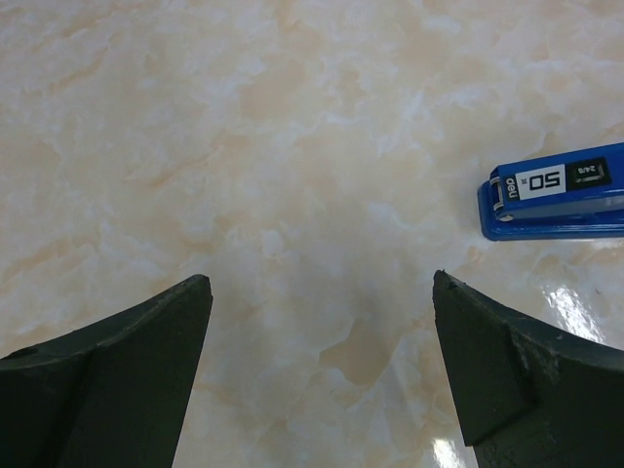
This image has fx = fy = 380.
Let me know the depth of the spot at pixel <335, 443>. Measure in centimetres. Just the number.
18.5
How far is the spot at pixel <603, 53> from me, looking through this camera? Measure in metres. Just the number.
0.219
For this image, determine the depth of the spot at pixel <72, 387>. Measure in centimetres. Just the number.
6.9
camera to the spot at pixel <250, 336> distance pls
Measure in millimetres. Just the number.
209
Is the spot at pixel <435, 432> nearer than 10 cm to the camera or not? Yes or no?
No
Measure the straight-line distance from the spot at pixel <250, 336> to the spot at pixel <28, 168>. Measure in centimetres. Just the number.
21.7
